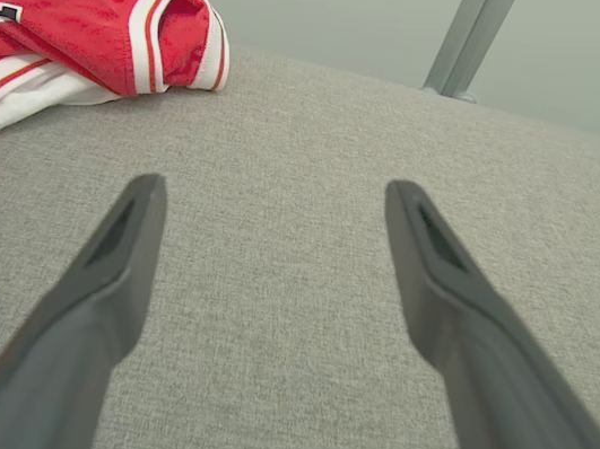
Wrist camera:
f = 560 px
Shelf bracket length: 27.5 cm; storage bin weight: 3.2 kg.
Q: Point (554, 289) — depth? Answer in a sentence.
A: In camera coordinates, point (554, 289) has a depth of 11.9 inches.
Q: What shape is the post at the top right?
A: It is long, straight and narrow.
Q: Can you estimate how far point (217, 40) is from the jersey located at (68, 5)? Answer in a sentence.
A: A string stretched from the jersey located at (68, 5) to point (217, 40) would measure 3.7 inches.
Q: Who's farther from the camera here, the jersey located at (68, 5) or point (599, 80)? Answer in a sentence.
A: Seen from the camera, of the jersey located at (68, 5) and point (599, 80) the further one is point (599, 80).
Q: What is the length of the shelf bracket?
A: The shelf bracket is 27.5 cm long.
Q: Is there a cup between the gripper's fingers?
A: No, there is nothing between the fingers.
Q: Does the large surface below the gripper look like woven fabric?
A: Yes, it does.
